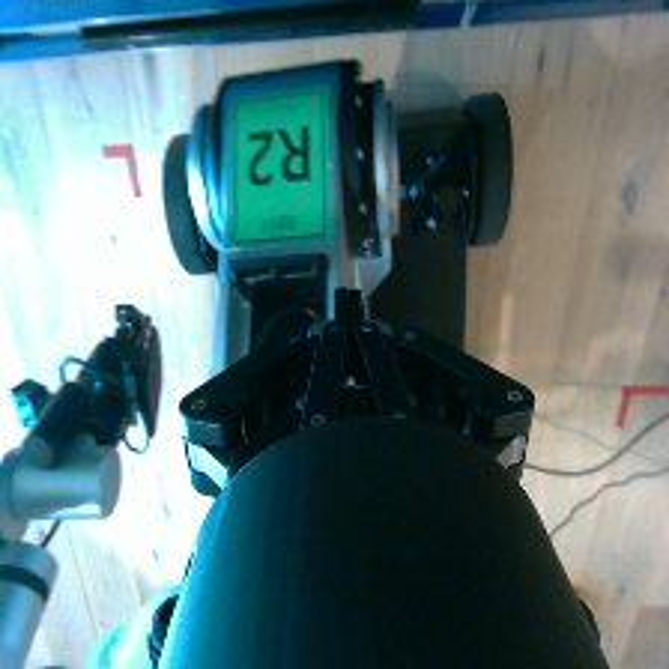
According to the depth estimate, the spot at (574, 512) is 0.89 meters from the camera.
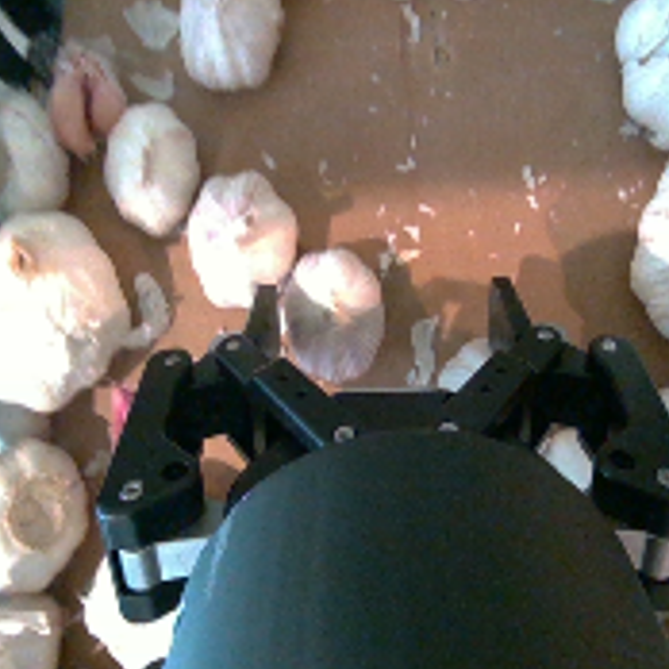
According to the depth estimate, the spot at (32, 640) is 0.18 meters from the camera.
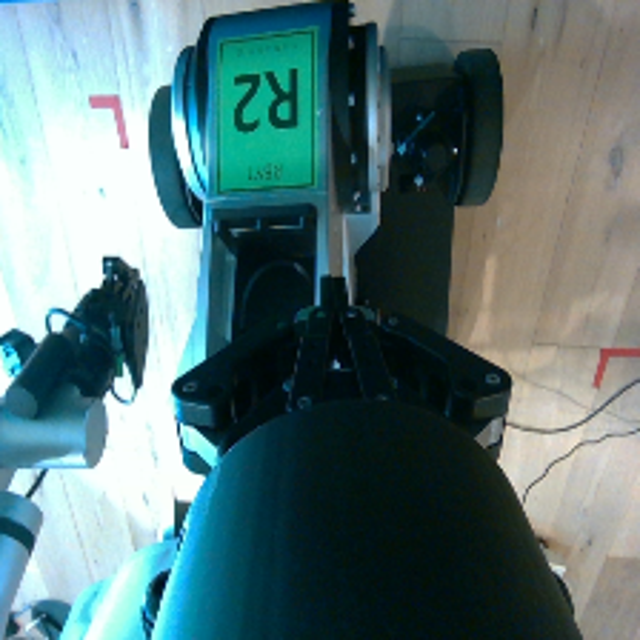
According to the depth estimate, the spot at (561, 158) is 0.66 meters from the camera.
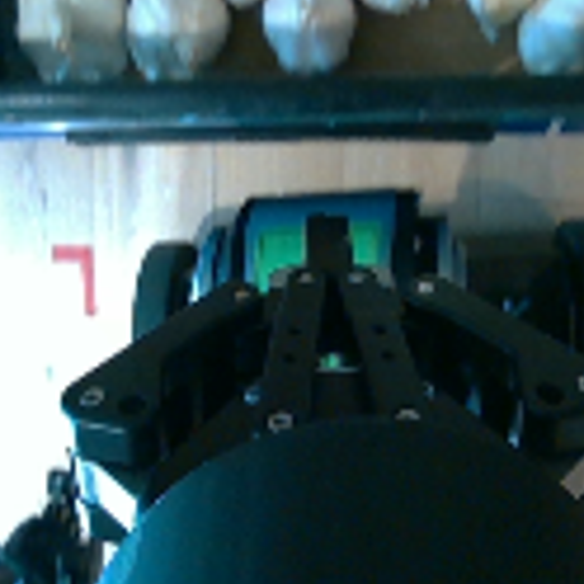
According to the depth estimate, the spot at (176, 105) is 0.23 meters from the camera.
